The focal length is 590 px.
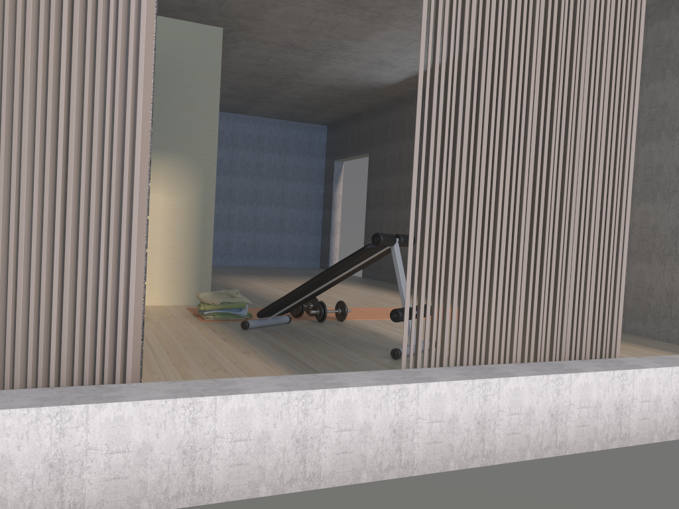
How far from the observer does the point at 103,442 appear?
1547 millimetres

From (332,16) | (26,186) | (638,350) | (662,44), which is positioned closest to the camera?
(26,186)

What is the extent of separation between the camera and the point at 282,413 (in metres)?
1.74

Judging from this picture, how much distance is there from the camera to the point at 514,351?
235 centimetres

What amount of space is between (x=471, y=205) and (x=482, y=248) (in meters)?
0.17

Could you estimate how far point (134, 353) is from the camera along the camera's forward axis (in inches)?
69.9

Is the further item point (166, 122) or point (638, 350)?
point (166, 122)

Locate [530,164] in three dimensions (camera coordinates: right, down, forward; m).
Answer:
(0.76, -0.36, 2.33)

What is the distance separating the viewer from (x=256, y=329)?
14.1ft

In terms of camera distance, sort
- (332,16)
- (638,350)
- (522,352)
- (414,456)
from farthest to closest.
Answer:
1. (332,16)
2. (638,350)
3. (522,352)
4. (414,456)

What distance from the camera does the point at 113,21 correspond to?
1.69m

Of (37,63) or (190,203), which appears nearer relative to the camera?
(37,63)

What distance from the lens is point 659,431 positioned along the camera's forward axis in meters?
2.42

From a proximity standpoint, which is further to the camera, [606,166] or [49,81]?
[606,166]

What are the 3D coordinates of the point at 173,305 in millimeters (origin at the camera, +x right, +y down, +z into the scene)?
(-1479, 458, 5237)

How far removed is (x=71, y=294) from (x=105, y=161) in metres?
0.40

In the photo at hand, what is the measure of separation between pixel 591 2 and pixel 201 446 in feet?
7.38

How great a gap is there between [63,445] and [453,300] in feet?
4.54

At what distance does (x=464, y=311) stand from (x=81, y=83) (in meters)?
1.53

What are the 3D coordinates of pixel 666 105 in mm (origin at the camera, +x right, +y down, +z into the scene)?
(2652, -1209, 4775)

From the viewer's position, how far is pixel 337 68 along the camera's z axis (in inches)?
288

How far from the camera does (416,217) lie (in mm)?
8249

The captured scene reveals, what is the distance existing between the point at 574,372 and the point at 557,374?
86mm
